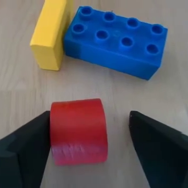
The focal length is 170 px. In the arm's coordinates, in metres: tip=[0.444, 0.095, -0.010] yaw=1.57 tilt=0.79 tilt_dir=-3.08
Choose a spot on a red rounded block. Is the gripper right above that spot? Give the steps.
Red rounded block: at (78, 131)
Going straight down, the gripper lands at: (91, 121)
Gap right in the picture ≈ -0.008 m
Gap up in the picture ≈ -0.010 m
Picture right, in the arm's axes = (cos(yaw), sin(yaw)) = (cos(1.57), sin(1.57)) = (0.001, 1.000)
Picture up, in the arm's axes = (-sin(yaw), cos(yaw)) = (-1.000, 0.001)
Move = gap right · picture right + gap up · picture up = -0.008 · (0.001, 1.000) + (-0.010) · (-1.000, 0.001) = (0.010, -0.008) m
Target = tip + move = (0.444, 0.095) + (0.010, -0.008) = (0.454, 0.087) m
Distance to move = √(0.010² + (-0.008)²) = 0.013 m
Lined up (within 0.02 m)? 0.013 < 0.02, so yes
